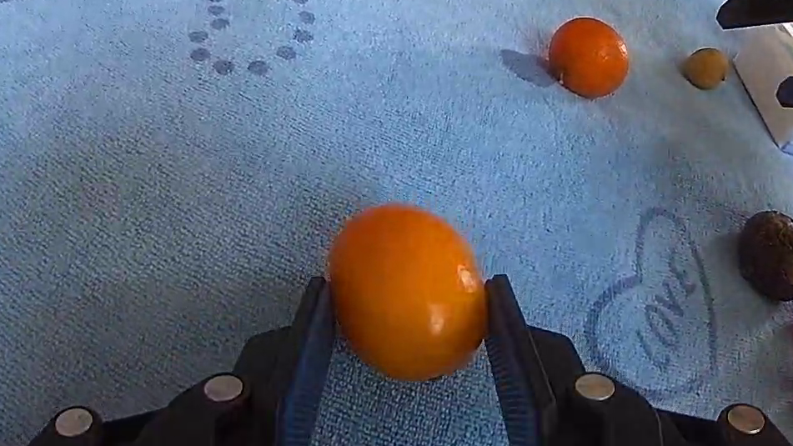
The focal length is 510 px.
Please check if the orange located at (406, 284)'s width goes beyond 8 centimetres. (Y/N) -> N
What's the range from the camera to the dark brown fruit located at (777, 262)? (in centimeters) -> 17 centimetres
